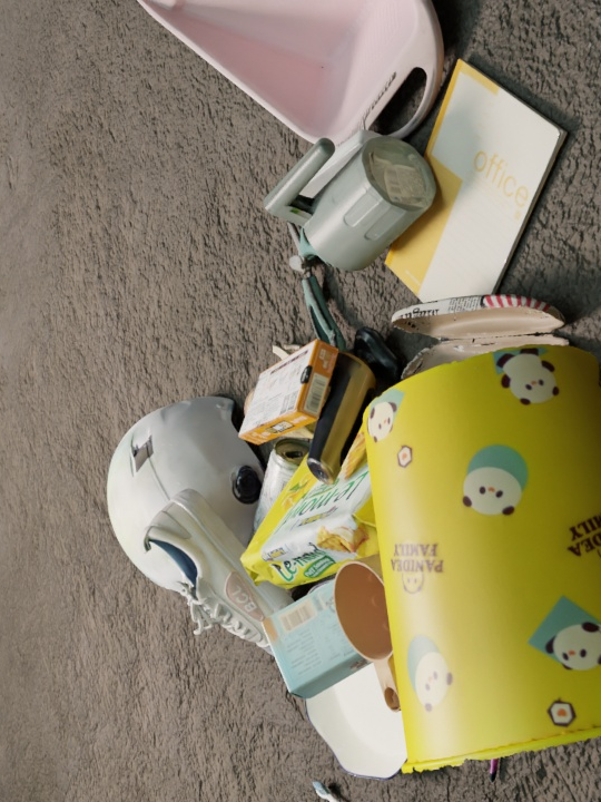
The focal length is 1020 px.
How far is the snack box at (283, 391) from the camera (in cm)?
100.1
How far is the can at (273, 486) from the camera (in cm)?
113.1
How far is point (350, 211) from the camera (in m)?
0.878
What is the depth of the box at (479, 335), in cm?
84.1
